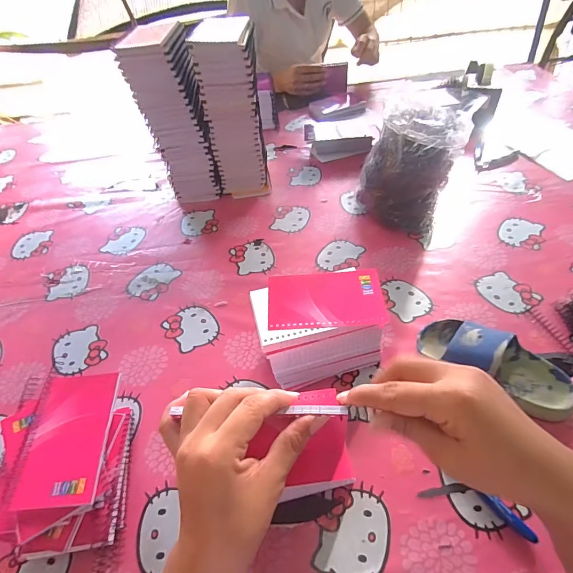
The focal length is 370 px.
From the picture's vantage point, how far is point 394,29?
1.564 m

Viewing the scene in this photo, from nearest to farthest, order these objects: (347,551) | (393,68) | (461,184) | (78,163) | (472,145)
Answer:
(347,551) < (461,184) < (472,145) < (78,163) < (393,68)

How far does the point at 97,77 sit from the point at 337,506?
72.44 inches

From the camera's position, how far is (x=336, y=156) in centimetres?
85.0

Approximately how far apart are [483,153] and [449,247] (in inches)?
13.59

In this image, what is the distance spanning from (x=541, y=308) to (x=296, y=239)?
0.393m

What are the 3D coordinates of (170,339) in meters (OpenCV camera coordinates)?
(-0.170, 0.078, 0.539)

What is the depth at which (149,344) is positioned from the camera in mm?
536

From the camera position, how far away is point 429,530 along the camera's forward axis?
0.360 m

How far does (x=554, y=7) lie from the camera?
5.198ft

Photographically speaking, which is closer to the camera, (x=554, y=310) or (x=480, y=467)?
(x=480, y=467)

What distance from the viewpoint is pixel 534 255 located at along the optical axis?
1.979 ft

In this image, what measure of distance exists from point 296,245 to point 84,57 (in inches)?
57.93

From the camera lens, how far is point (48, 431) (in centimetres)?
38.4

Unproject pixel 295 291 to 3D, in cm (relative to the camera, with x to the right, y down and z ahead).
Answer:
(1.0, 0.6, 43.4)

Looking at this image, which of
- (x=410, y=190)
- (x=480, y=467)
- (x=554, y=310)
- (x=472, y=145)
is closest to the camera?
(x=480, y=467)

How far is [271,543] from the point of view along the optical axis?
0.360m

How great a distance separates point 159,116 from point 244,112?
0.152 meters

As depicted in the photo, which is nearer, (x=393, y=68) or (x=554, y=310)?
(x=554, y=310)

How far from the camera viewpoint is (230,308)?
0.571 meters

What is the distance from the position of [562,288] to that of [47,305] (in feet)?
2.625

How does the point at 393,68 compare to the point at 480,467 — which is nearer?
the point at 480,467

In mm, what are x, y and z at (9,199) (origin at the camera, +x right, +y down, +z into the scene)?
(-638, -200, 849)
